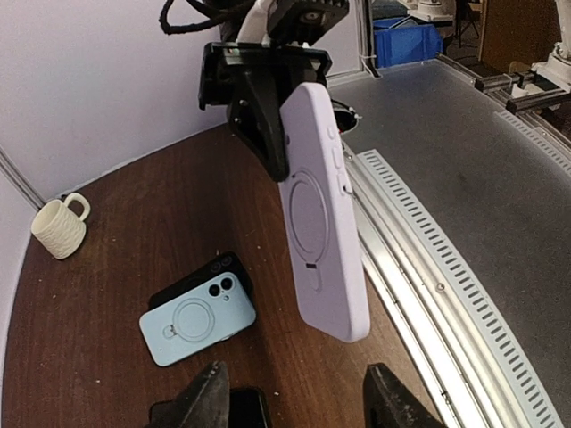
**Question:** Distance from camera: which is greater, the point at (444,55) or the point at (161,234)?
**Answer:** The point at (444,55).

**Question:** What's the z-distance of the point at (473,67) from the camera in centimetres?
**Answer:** 221.0 centimetres.

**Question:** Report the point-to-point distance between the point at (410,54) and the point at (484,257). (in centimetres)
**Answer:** 63.4 centimetres.

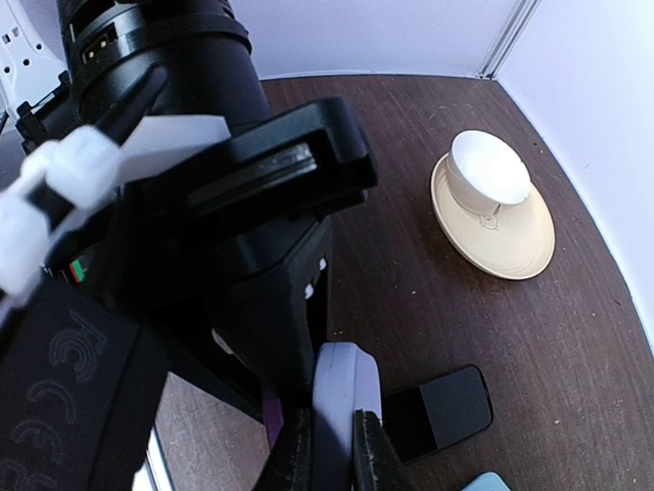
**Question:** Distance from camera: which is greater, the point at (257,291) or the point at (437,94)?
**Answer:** The point at (437,94).

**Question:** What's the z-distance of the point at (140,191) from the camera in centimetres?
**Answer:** 6.9 centimetres.

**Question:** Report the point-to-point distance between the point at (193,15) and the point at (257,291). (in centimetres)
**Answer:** 6.9 centimetres.

